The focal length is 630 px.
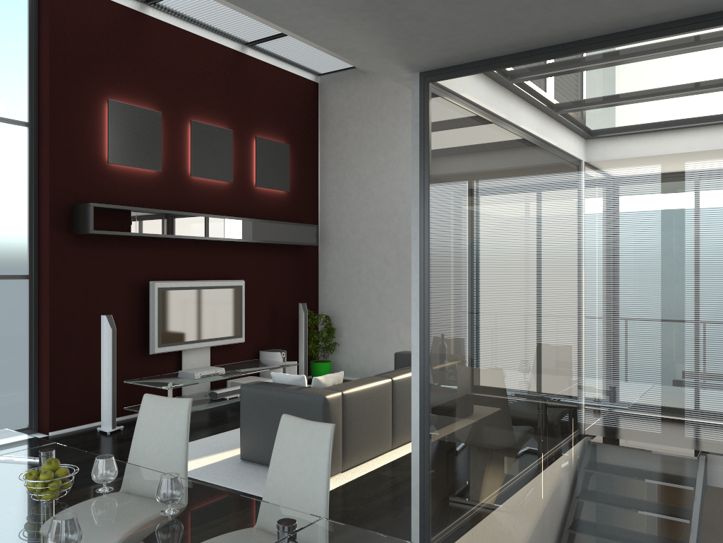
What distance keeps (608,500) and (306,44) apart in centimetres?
701

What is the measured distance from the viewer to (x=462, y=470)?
3.31 m

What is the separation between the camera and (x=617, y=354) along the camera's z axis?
2873 mm

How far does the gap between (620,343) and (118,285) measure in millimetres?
5454

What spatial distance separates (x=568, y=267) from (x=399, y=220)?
5.89 metres

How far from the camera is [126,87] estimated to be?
6.85 metres

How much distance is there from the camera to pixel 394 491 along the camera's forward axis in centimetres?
457

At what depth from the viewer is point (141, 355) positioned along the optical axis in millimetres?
7005

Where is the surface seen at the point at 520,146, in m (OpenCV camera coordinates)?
(0.80, -0.62, 3.13)

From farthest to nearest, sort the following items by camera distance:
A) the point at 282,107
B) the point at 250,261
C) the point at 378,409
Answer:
the point at 282,107
the point at 250,261
the point at 378,409

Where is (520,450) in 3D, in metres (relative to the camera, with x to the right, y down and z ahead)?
(0.79, 0.89, 3.13)

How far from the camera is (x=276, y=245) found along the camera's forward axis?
8841mm

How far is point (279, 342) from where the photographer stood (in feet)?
29.2

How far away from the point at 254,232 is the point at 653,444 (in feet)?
19.8

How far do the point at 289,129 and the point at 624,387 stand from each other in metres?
7.10

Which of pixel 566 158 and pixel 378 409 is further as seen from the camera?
pixel 378 409

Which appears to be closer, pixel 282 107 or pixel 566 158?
pixel 566 158

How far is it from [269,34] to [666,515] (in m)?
7.04

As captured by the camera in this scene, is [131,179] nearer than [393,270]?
Yes

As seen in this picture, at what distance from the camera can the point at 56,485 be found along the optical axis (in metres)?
2.31

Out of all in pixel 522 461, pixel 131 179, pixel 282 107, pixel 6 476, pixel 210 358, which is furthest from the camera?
pixel 282 107

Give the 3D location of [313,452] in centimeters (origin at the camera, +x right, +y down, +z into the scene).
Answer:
(-20, 76, 264)

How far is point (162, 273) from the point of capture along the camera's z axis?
7232 mm
